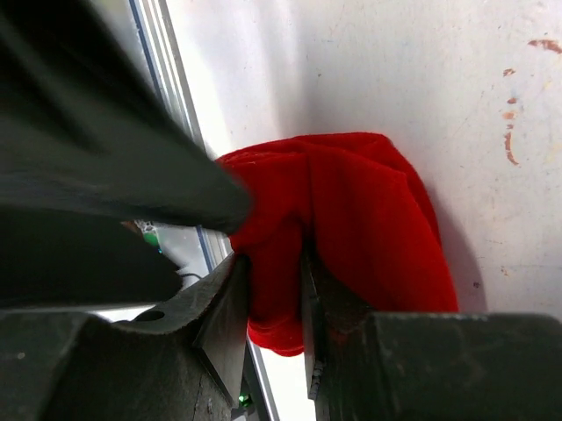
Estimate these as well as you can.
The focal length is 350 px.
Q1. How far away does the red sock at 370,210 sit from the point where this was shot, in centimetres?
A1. 9.7 cm

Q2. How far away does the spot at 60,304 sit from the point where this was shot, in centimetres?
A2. 9.2 cm

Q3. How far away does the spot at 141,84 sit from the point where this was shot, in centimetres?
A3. 8.1 cm

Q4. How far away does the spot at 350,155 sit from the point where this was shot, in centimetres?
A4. 10.2 cm

